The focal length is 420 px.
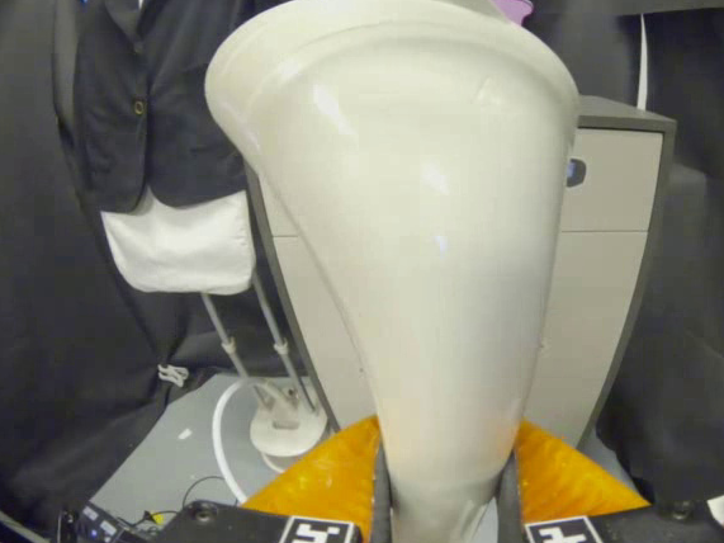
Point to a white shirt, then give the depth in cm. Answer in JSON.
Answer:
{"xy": [180, 239], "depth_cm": 23.7}

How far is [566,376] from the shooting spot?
24.0 cm

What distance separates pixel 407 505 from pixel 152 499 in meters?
0.518

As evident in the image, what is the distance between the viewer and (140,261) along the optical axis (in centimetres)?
25.2

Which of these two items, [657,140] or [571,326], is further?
[571,326]

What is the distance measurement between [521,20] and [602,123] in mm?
256

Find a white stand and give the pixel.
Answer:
[282, 418]

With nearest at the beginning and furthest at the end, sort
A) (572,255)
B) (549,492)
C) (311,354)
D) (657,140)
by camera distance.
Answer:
(549,492), (657,140), (572,255), (311,354)

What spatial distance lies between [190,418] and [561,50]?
2.397ft

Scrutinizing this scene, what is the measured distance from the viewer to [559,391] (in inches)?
9.85

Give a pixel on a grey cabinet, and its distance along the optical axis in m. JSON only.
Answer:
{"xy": [605, 272], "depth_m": 0.185}

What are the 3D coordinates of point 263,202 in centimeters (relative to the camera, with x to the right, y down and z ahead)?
(-5.0, -3.9, 20.2)

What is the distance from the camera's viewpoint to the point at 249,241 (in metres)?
0.233

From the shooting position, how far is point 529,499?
0.079m

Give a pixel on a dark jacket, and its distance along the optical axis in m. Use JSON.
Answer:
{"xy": [174, 69], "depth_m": 0.194}

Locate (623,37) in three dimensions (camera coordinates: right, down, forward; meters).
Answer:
(0.236, -0.263, 0.279)

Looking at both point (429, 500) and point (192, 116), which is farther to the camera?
point (192, 116)

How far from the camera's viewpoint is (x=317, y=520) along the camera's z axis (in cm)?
7.2

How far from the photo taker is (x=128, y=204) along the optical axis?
0.747ft

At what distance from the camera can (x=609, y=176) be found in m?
0.154
